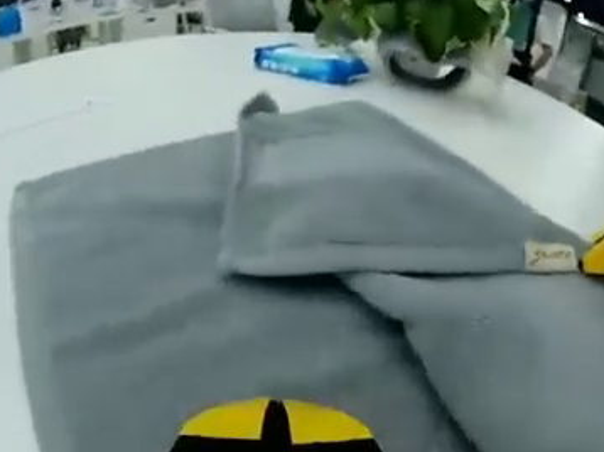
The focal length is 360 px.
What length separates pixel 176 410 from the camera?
10.7 centimetres

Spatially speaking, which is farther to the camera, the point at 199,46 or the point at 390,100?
the point at 199,46

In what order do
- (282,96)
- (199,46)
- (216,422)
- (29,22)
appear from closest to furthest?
(216,422)
(282,96)
(199,46)
(29,22)

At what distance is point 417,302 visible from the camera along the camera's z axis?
0.147m

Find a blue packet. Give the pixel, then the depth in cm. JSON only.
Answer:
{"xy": [307, 64], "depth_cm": 50.7}

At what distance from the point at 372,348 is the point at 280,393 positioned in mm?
44

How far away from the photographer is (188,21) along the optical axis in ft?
7.875

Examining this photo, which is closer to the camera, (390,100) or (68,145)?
(68,145)

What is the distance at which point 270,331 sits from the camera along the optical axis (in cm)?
14.1

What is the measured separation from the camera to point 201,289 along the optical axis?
0.153 metres

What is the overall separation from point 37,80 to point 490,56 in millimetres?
818

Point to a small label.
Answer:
(547,257)

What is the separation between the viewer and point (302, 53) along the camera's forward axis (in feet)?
1.750

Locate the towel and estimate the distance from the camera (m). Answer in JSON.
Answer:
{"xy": [221, 284], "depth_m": 0.157}

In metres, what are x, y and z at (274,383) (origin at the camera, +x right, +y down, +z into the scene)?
(-0.010, 0.058, 0.122)

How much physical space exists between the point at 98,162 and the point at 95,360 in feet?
0.594

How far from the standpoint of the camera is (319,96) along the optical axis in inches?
17.53

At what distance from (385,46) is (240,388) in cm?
57.8

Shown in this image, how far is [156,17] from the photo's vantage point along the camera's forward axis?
6.874 ft

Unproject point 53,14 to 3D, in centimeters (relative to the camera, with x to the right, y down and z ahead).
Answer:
(-189.5, -174.4, 194.5)
